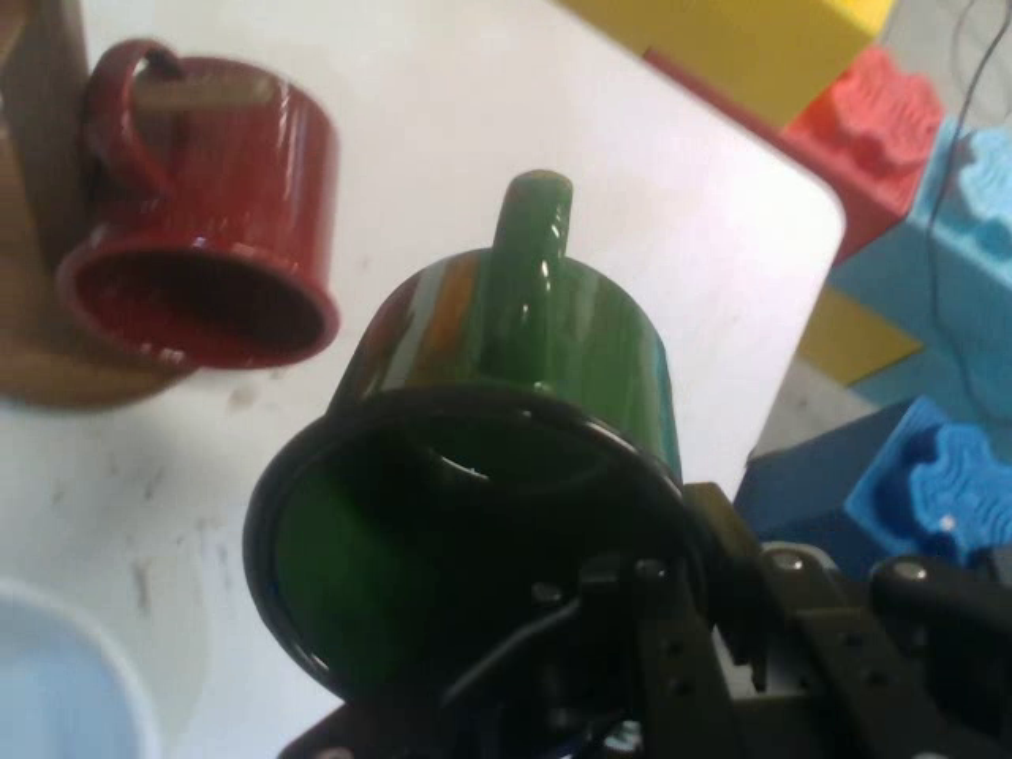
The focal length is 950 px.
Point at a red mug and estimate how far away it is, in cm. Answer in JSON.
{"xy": [206, 222], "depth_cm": 31.7}
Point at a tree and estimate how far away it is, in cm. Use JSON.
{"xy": [41, 173], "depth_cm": 32.5}
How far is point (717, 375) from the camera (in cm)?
51.5
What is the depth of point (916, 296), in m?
1.046
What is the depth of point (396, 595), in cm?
20.6
